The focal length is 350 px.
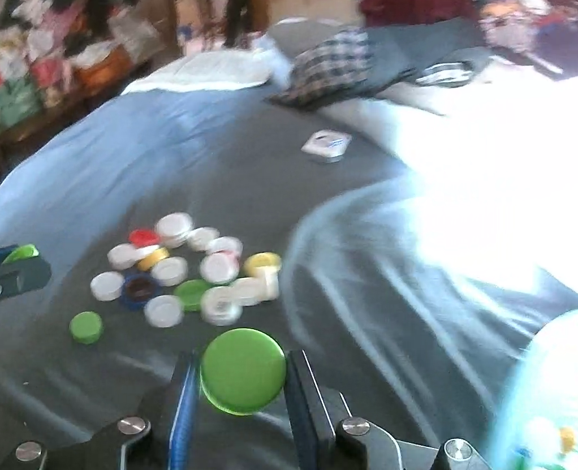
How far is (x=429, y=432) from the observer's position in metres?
0.227

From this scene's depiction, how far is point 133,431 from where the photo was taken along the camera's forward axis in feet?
0.209

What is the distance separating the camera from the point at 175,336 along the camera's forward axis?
0.284 meters

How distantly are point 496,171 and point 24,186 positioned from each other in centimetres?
80.0

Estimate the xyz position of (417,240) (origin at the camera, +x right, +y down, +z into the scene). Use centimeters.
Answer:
(16.2, 0.4, 42.0)

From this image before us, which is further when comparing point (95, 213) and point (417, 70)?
point (417, 70)

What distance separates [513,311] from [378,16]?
4.516 ft

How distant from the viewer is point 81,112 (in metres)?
1.256

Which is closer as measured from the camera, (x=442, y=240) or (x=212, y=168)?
(x=442, y=240)

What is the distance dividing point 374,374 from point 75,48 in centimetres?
175.3

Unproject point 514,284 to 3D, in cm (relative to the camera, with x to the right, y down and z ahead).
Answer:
(29.2, 5.4, 37.6)

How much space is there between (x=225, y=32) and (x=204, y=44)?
14.43 inches

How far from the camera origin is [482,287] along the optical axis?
14.47 inches

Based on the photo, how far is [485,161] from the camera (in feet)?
1.711

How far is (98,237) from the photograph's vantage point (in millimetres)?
381

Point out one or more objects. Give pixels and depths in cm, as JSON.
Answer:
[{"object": "small white box", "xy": [326, 143], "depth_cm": 58.4}, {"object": "single green cap", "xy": [85, 327], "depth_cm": 26.6}]

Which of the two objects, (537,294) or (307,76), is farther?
(307,76)

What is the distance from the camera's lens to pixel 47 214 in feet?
1.363
